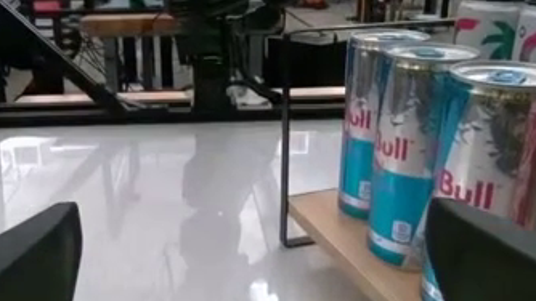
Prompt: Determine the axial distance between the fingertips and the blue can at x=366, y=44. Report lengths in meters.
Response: That'd be 0.246 metres.

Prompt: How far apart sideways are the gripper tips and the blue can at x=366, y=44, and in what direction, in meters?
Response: It's 0.098 metres right.

